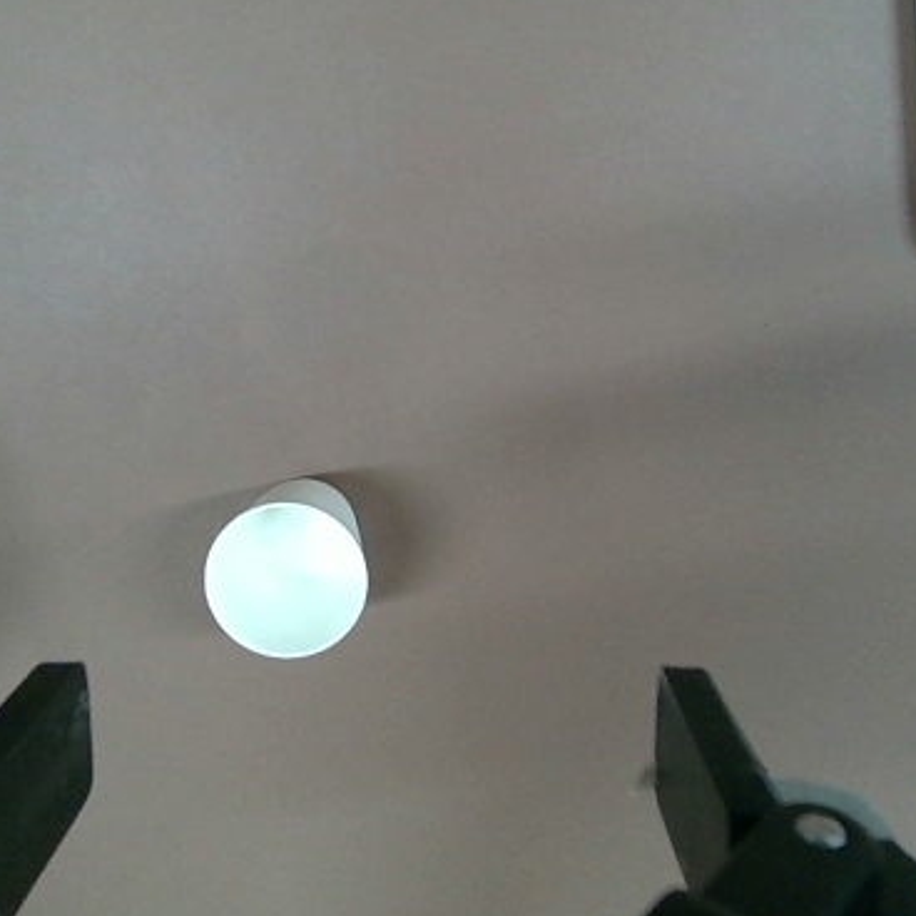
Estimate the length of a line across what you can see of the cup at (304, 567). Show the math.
Physical size ~ 7.7 cm
Endpoints: (206, 587), (364, 556)
Apparent size = sqrt((364 - 206)**2 + (587 - 556)**2) = 161 px
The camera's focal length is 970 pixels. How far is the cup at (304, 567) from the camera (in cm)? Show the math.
Distance from the camera = focal length * physical size / apparent size = 970 * 7.7 / 161 = 46.4 cm
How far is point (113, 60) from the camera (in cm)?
50.1
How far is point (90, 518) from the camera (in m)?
0.53
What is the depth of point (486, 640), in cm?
54.9
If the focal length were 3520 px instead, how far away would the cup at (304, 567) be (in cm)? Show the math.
Distance from the camera = focal length * physical size / apparent size = 3520 * 7.7 / 161 = 168.3 cm
